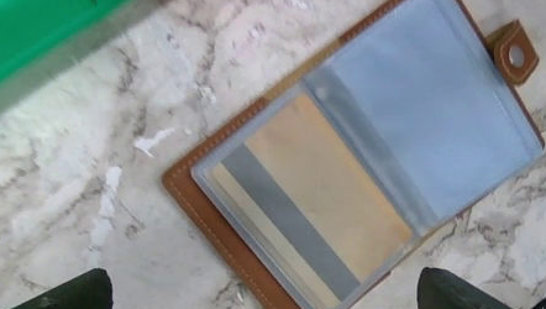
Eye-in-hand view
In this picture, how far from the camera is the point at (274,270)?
23.5 centimetres.
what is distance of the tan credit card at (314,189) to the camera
23.8 centimetres.
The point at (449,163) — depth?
24.4 centimetres.
